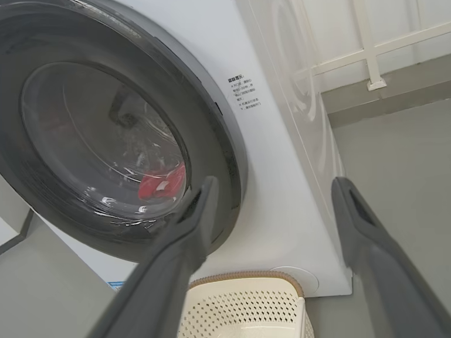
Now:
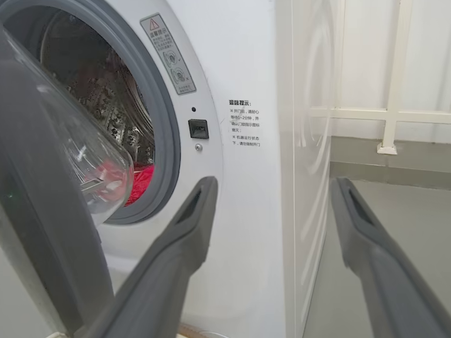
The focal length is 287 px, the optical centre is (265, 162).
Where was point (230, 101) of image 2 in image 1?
[229, 79]
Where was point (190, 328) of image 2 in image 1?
[260, 270]
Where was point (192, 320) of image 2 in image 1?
[258, 265]
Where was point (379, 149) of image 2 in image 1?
[370, 87]
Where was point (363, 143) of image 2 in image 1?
[353, 88]
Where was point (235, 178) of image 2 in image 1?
[252, 136]
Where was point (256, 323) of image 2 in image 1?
[308, 246]
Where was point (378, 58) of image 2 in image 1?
[340, 4]
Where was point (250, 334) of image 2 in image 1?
[307, 258]
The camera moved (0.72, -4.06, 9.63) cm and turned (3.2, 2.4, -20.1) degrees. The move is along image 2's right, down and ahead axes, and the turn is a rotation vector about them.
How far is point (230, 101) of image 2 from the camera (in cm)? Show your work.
Match in image 1: (229, 79)
Lens distortion: small
With the camera's turn undone = (229, 79) rotated by (-3.2, -2.4, 20.1) degrees = (245, 86)
Parallax in x = 245 - 230 = 15 px
Pixels from centre = 245 - 265 = -20 px
Depth = (focal length * move right - pixels from centre * move ahead) / parallax = (287 * 0.72 - (-20) * 9.63) / 15 = (206.64 - (-192.6)) / 15 = 399.24 / 15 = 26.6 cm
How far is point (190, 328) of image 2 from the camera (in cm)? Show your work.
Match in image 1: (260, 270)
Lens distortion: small
With the camera's turn undone = (260, 270) rotated by (-3.2, -2.4, 20.1) degrees = (207, 278)
Parallax in y = 278 - 328 = -50 px
Pixels from centre = 278 - 162 = 116 px
Depth = (focal length * move down - pixels from centre * move ahead) / parallax = (287 * (-4.06) - 116 * 9.63) / (-50) = (-1165.22 - 1117.08) / (-50) = -2282.3 / (-50) = 45.6 cm
